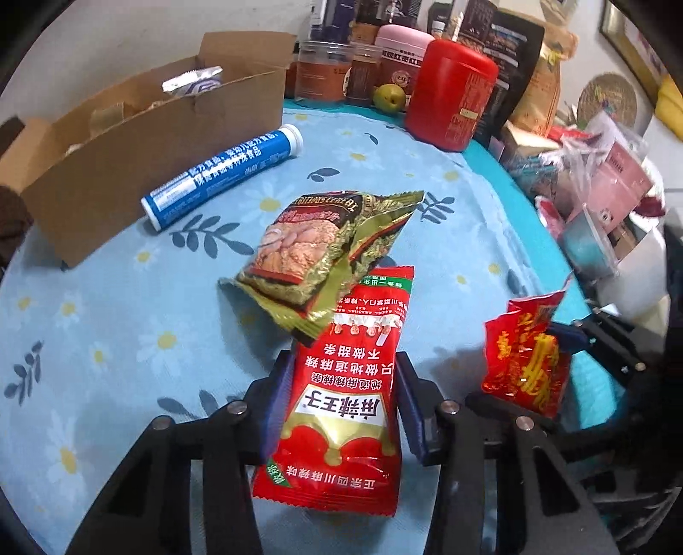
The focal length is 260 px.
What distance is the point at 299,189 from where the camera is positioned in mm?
195

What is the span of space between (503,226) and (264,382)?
237 mm

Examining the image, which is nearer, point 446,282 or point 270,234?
point 270,234

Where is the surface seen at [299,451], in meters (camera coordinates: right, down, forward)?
(-0.016, 0.064, 0.087)

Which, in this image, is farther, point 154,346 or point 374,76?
point 374,76

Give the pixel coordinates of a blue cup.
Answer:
(591, 243)

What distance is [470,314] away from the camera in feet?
0.51

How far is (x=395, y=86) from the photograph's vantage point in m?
0.32

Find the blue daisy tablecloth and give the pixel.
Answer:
(107,325)

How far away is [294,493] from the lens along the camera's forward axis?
77 mm

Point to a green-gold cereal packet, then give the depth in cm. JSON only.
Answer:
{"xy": [316, 252], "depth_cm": 10.4}

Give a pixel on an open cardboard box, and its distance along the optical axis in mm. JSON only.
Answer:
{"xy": [141, 141], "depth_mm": 115}

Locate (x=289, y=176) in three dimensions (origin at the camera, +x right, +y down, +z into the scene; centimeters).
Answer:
(-4.3, -9.4, 20.4)

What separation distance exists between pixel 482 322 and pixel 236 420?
0.496ft

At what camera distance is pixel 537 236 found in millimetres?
225

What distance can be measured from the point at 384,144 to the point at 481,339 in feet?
0.77

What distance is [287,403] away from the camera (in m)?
0.10

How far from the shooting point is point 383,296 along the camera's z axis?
0.435 feet

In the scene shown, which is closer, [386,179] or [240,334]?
[240,334]

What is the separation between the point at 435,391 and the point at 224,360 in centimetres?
9.8

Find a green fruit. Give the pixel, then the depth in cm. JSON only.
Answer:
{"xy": [389, 97], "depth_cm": 31.7}

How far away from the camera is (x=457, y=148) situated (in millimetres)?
293

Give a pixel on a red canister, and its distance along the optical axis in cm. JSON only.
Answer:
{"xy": [453, 103], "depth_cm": 23.8}
